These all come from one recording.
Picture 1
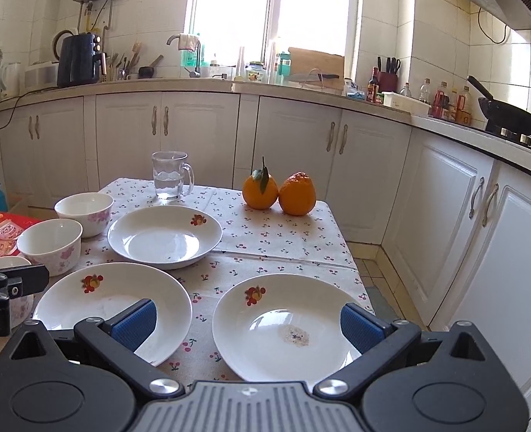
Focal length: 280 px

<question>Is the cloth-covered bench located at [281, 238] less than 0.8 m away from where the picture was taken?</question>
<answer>yes</answer>
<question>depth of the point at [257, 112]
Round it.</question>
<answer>It's 1.3 m away.</answer>
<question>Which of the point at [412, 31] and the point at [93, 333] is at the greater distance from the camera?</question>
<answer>Farther: the point at [412, 31]</answer>
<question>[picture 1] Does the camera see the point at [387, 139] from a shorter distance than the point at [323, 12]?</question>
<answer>yes</answer>
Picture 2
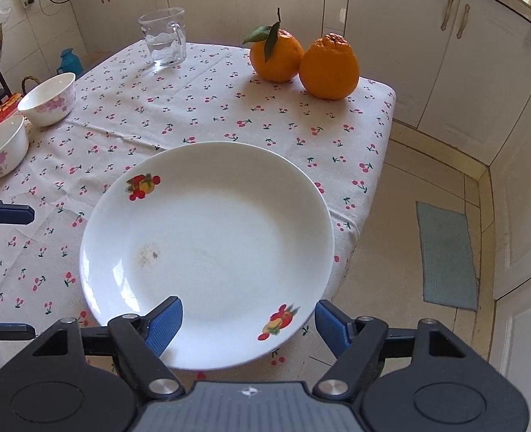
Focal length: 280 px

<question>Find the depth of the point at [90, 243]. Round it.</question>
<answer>Its depth is about 0.2 m.</answer>
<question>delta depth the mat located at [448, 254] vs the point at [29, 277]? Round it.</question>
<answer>About 0.6 m.</answer>
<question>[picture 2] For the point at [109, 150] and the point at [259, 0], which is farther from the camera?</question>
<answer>The point at [259, 0] is more distant.</answer>
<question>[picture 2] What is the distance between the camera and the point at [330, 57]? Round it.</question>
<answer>Somewhere near 0.3 m.</answer>
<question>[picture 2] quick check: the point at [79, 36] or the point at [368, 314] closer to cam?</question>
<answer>The point at [368, 314] is in front.</answer>
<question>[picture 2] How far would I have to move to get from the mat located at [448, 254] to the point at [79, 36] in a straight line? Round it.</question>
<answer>Estimated: 2.4 m.</answer>
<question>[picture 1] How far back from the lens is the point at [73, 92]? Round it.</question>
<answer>Estimated at 1.1 m.</answer>
